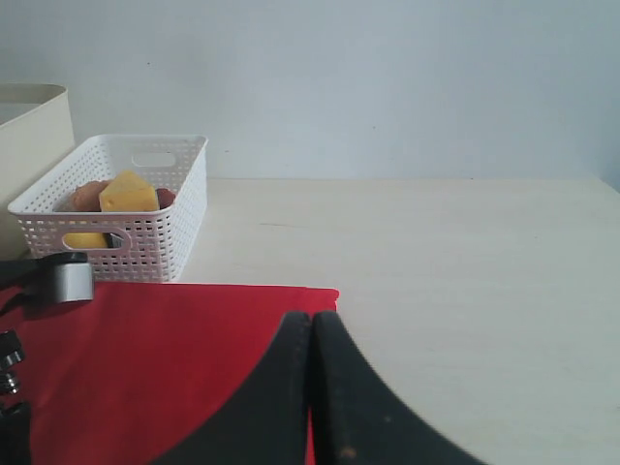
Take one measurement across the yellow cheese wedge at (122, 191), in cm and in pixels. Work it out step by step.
Actual span ≈ 5.0 cm
Edge pixels: (102, 191), (155, 191)
Span in the image = 155 - 102 = 53 px
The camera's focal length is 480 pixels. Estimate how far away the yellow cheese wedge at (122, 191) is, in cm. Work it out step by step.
Distance = focal length * actual span / span in the image = 480 * 5.0 / 53 = 45.3 cm
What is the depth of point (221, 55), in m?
0.623
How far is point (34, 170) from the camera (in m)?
0.511
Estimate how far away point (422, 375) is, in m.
0.375
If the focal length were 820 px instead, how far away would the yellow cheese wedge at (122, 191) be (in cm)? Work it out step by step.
Distance = focal length * actual span / span in the image = 820 * 5.0 / 53 = 77.4 cm
